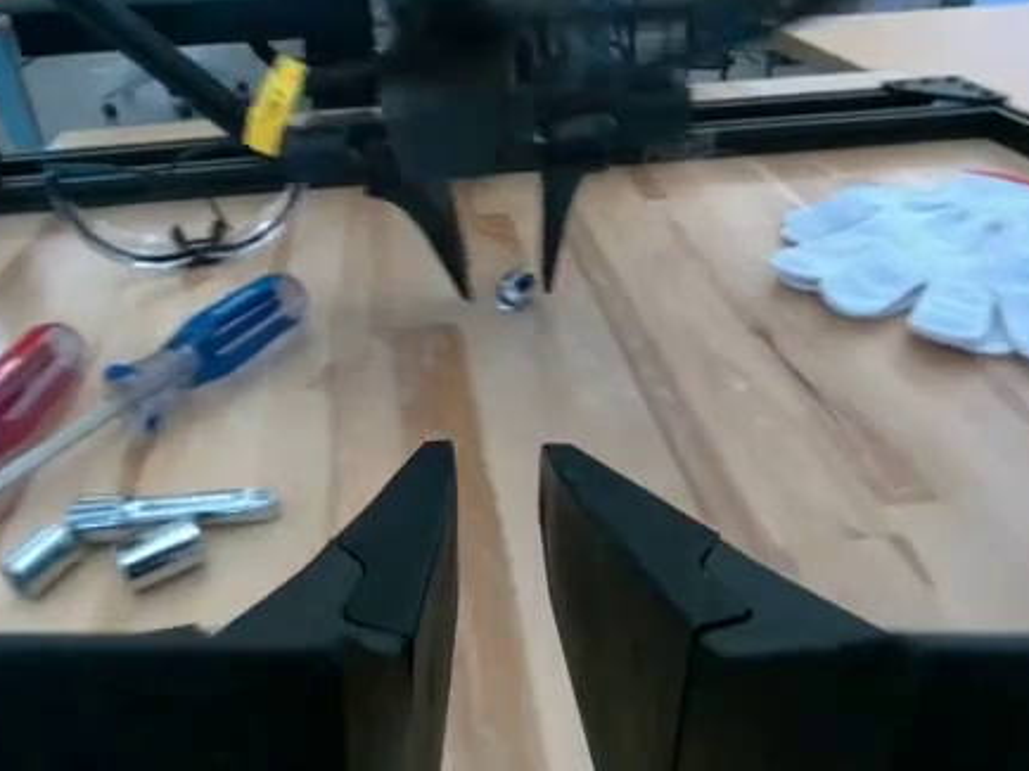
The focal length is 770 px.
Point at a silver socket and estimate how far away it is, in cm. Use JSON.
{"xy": [164, 553], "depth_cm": 25.1}
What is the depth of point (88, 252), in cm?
47.3
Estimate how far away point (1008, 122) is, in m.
0.534
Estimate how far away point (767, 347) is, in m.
0.348
